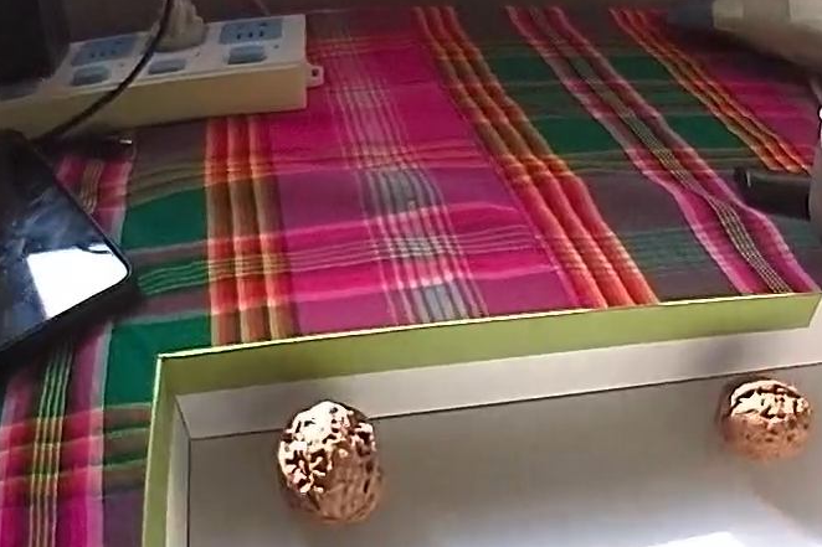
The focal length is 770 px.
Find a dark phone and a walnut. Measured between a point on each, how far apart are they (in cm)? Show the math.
Dark phone: at (9, 263), depth: about 25.0 cm
Walnut: at (327, 454), depth: about 18.4 cm
Offset across the image: about 15.8 cm
Depth offset = 25.0 - 18.4 = 6.6 cm
Straight-line distance = sqrt(offset across the image^2 + depth offset^2) = sqrt(15.8^2 + 6.6^2) = 17.1 cm
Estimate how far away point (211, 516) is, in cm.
19.8
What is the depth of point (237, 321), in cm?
25.1
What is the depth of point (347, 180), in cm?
30.9
